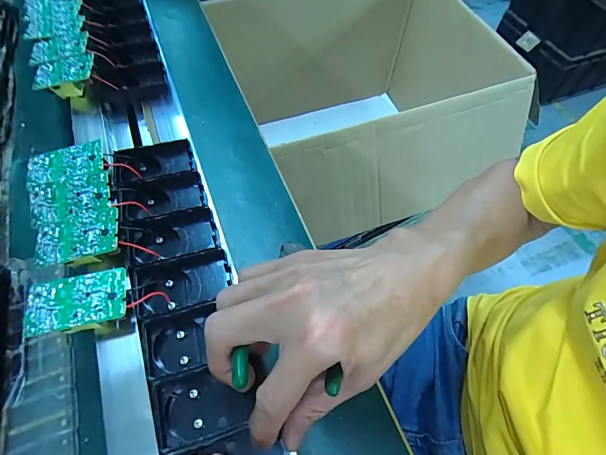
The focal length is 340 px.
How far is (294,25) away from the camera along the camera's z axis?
812mm

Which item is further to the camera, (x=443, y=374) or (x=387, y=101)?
(x=387, y=101)

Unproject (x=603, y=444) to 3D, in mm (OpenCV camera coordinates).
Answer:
(239, 173, 273)

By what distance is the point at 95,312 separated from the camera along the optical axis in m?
0.23

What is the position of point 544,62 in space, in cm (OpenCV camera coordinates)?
(99.1, -67.7, 141.0)

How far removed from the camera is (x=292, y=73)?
40.76 inches

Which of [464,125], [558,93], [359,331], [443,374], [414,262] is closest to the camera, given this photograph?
[359,331]

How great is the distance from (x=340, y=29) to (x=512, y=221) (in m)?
0.71

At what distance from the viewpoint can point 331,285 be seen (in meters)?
0.20

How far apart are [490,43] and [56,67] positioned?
1.12 metres

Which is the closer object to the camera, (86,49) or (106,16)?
(86,49)

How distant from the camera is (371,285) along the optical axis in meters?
0.20

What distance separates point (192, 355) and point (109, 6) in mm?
469

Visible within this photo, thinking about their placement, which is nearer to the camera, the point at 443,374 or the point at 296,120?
the point at 443,374

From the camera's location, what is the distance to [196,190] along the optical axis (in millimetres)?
321

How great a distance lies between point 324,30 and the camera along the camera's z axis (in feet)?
2.75

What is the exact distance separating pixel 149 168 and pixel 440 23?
3.012ft

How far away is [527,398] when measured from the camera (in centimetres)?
33.0

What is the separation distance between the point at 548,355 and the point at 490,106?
1.311ft

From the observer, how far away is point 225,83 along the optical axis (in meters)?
0.49

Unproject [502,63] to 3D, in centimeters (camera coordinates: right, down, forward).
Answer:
(62.9, -51.6, 108.3)

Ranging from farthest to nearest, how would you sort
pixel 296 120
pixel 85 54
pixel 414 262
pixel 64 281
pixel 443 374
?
pixel 296 120 > pixel 443 374 > pixel 85 54 > pixel 64 281 > pixel 414 262

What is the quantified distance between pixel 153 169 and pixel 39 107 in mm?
240
